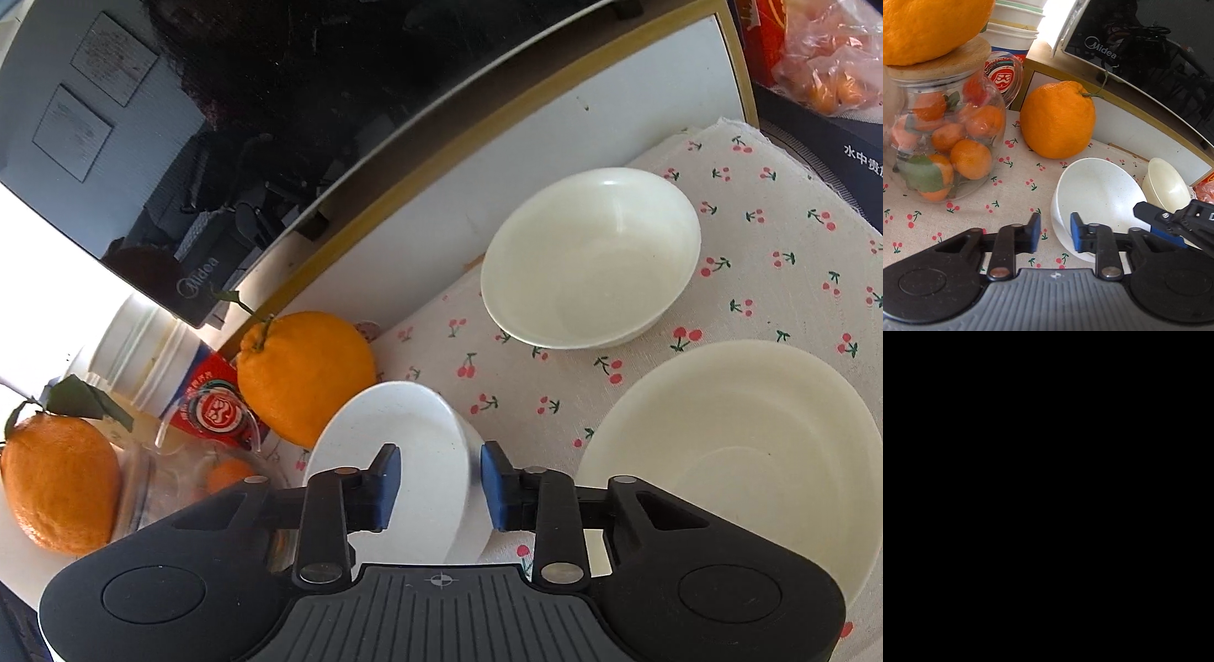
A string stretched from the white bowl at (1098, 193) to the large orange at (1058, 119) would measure 92 mm.
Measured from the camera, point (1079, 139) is 212 mm away.
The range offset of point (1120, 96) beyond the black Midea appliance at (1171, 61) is 105 mm.
